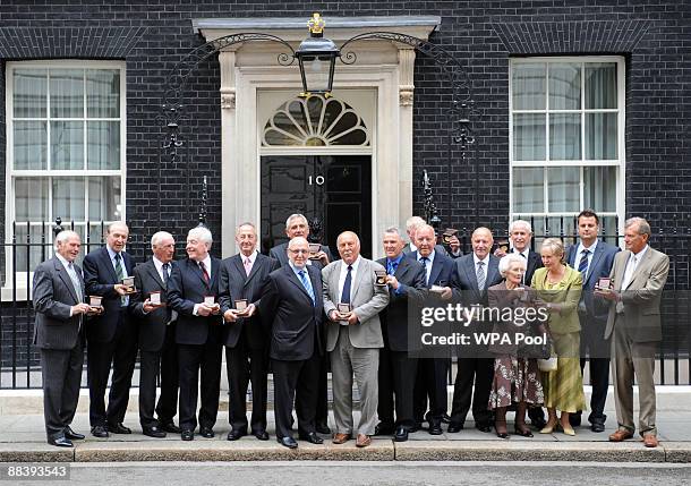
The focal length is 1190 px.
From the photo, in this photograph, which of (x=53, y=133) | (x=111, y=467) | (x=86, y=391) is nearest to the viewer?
(x=111, y=467)

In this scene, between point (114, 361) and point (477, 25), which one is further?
point (477, 25)

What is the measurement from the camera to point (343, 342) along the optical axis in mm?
10266

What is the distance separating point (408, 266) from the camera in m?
10.4

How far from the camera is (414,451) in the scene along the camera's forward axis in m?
9.99

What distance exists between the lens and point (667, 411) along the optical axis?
469 inches

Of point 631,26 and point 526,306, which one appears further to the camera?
point 631,26

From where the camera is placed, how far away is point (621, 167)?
14.3 metres

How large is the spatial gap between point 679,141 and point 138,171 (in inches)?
251

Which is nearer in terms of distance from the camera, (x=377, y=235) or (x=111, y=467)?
(x=111, y=467)

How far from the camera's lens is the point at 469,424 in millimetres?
11234

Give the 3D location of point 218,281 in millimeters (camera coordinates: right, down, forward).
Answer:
(-1123, 339, 10461)

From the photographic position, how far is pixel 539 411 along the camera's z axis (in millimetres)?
10945

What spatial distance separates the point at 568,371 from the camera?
10523 millimetres

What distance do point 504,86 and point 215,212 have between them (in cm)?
372

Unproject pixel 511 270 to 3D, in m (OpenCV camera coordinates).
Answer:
(1.45, 0.24, 10.36)

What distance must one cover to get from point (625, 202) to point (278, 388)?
5855 mm

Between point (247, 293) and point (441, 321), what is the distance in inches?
69.1

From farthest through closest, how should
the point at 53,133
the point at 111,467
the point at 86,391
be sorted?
the point at 53,133
the point at 86,391
the point at 111,467

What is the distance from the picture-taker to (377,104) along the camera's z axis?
14.0m

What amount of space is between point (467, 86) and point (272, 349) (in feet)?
16.7

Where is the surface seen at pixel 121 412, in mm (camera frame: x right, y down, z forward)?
(-2021, 1535, 10727)

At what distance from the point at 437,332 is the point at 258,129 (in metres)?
4.52
